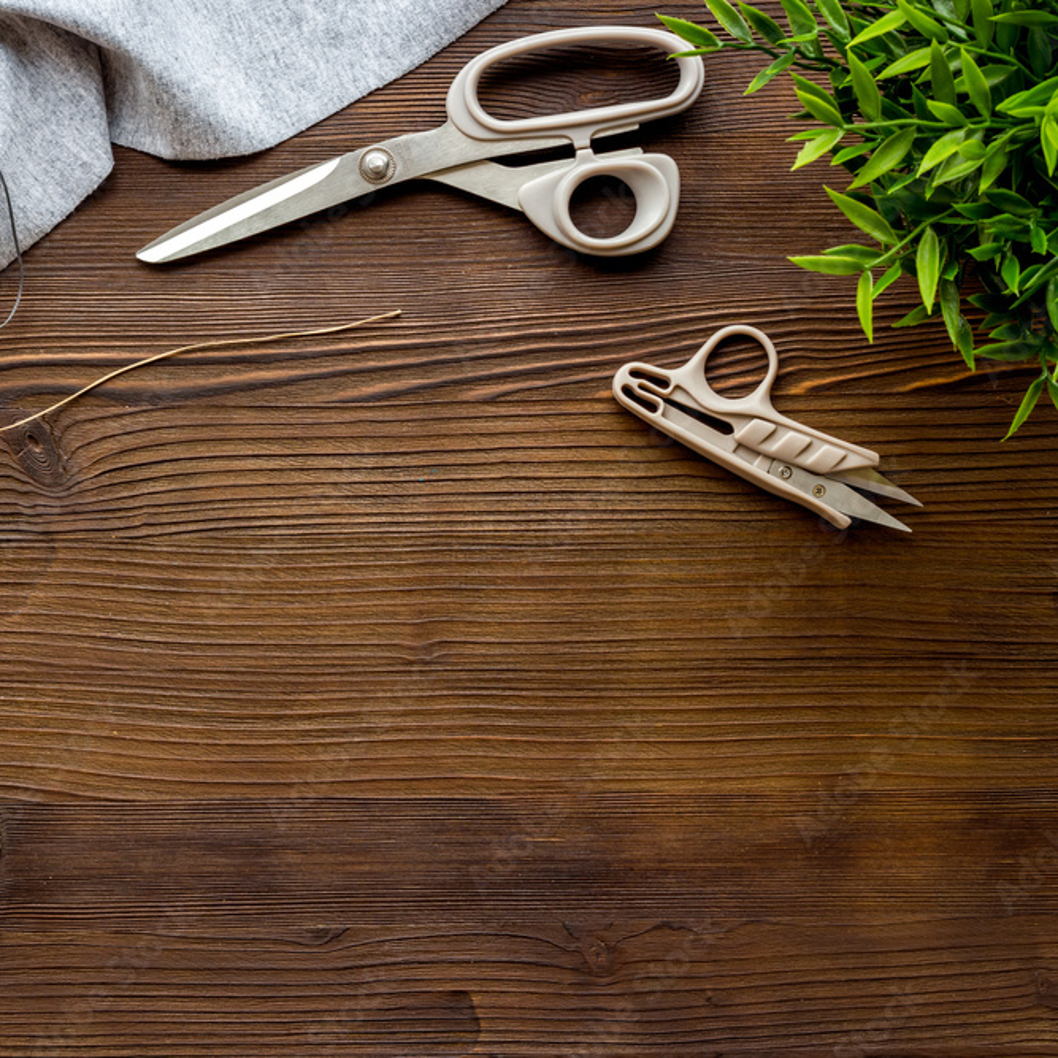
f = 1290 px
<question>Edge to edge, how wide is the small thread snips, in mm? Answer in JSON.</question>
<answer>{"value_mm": 48}</answer>
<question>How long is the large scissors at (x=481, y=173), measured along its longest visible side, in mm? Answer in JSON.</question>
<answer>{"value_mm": 216}</answer>
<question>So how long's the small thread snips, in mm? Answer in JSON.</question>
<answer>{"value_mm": 121}</answer>
